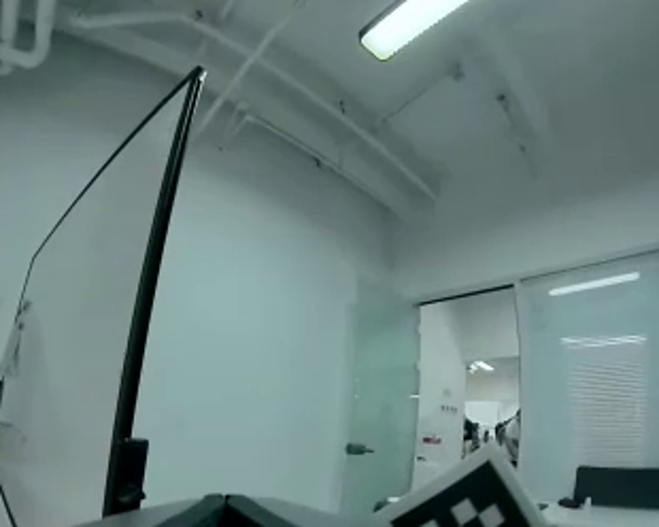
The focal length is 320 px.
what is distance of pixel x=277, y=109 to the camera 7.8 ft.
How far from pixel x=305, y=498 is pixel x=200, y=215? 7.0 ft.
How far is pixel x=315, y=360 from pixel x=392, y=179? 6.5 ft.
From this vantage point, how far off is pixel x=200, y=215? 6.7 ft.
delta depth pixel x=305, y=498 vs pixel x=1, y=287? 3.0 ft.
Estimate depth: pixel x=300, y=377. 7.2 ft.
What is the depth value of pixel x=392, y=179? 11.1 ft.
